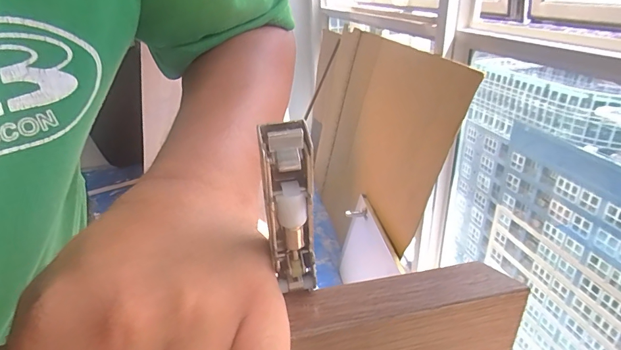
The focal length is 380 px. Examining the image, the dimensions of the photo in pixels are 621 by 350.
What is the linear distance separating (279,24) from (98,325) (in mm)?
277

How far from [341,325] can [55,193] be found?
8.05 inches

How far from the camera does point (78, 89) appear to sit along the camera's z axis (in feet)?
0.705

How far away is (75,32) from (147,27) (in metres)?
0.060

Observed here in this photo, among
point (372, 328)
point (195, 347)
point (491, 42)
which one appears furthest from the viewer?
point (491, 42)

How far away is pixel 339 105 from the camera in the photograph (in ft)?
6.277

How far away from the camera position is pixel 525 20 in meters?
1.143

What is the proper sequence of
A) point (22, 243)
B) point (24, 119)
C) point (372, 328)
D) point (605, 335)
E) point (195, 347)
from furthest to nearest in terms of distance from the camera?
1. point (605, 335)
2. point (22, 243)
3. point (24, 119)
4. point (372, 328)
5. point (195, 347)

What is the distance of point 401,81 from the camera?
1.416 meters

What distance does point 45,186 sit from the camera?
23.2cm

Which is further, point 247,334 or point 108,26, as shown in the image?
point 108,26

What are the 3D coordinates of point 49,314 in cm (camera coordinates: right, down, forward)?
(-7.8, 4.1, 11.3)

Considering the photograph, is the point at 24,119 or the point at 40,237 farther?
the point at 40,237

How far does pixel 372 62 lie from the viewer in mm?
1675

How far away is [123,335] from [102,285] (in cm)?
1.7

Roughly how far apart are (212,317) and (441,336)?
3.76 inches

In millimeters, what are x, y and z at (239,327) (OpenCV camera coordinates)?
(-23, 50, 125)

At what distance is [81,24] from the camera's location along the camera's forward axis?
199 mm

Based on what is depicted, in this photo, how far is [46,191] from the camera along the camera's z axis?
0.235 meters

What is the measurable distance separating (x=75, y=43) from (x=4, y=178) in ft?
0.271

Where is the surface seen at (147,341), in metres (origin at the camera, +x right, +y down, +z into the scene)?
(-0.049, 0.050, 0.114)

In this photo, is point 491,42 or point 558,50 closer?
point 558,50

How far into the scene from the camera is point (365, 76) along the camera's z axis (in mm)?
1698
